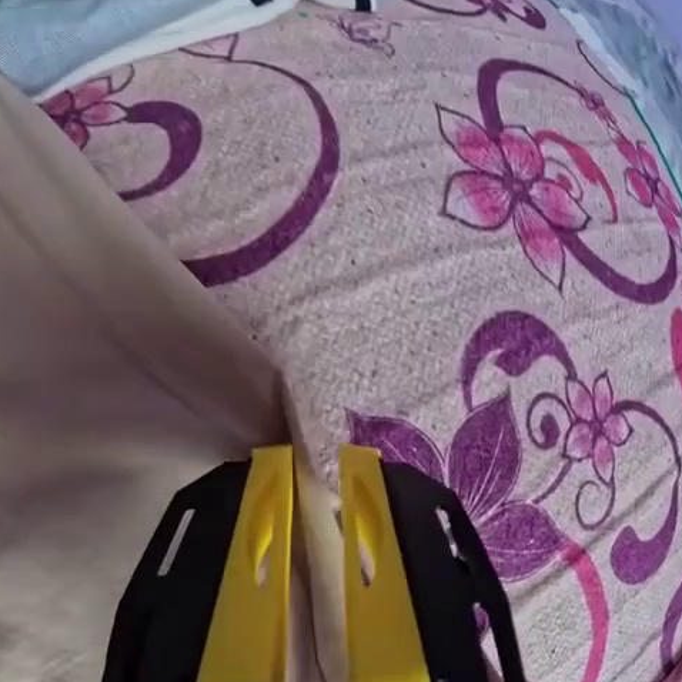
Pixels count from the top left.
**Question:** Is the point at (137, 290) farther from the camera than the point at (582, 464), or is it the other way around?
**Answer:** the point at (582, 464)

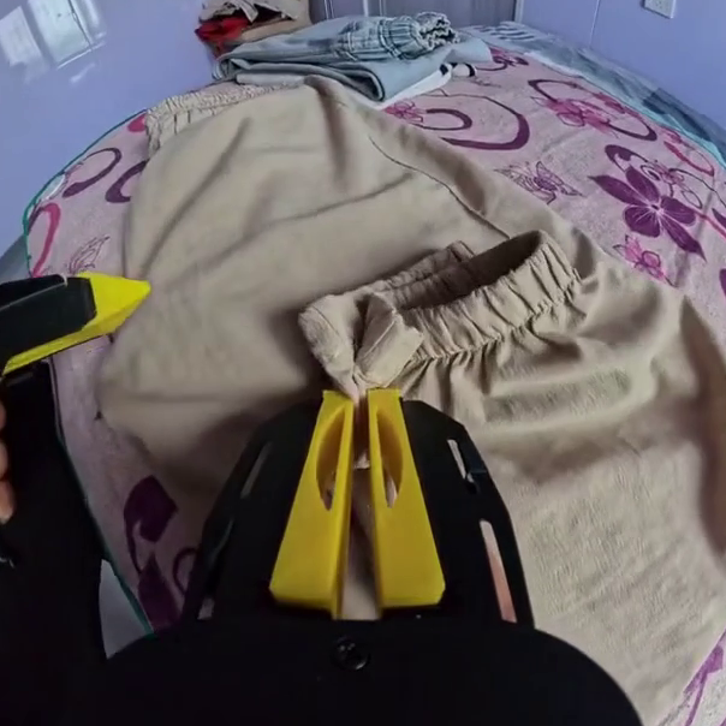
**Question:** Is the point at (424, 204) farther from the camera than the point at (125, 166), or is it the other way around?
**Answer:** the point at (125, 166)

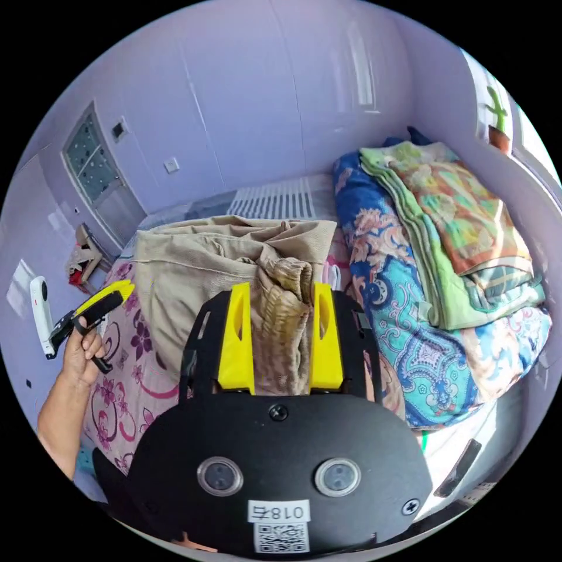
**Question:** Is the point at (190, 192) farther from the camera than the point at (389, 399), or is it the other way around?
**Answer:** the point at (190, 192)

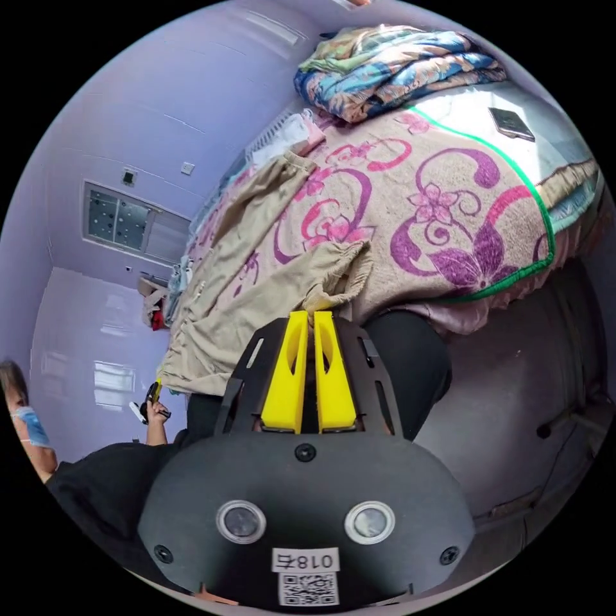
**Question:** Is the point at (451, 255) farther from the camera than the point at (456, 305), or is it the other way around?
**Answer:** the point at (456, 305)

